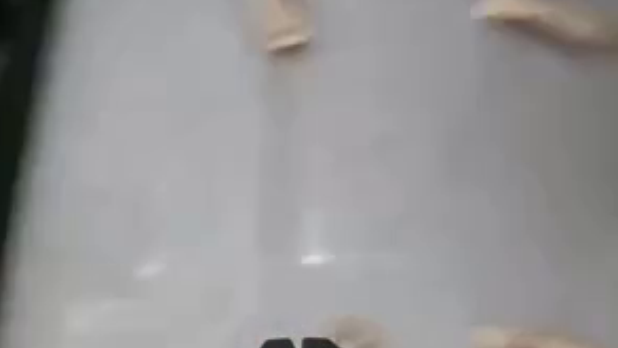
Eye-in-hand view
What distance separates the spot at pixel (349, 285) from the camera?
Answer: approximately 35.1 centimeters
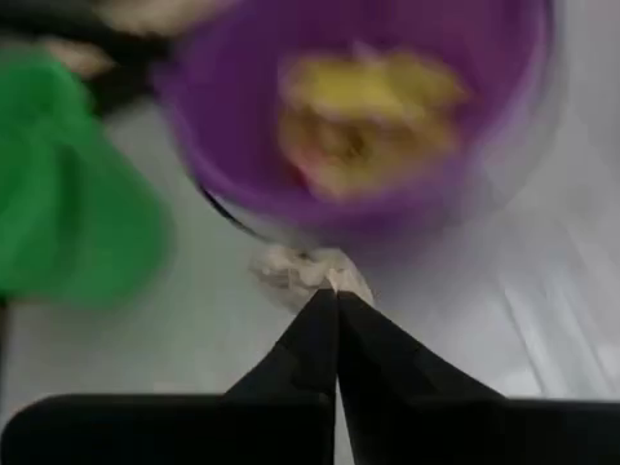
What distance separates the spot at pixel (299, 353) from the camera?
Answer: approximately 7.0 centimeters
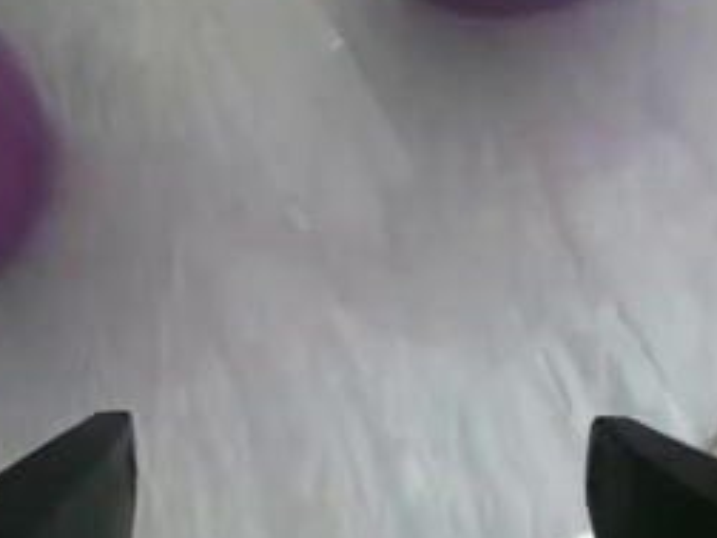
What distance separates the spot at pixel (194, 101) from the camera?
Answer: approximately 38.3 centimeters
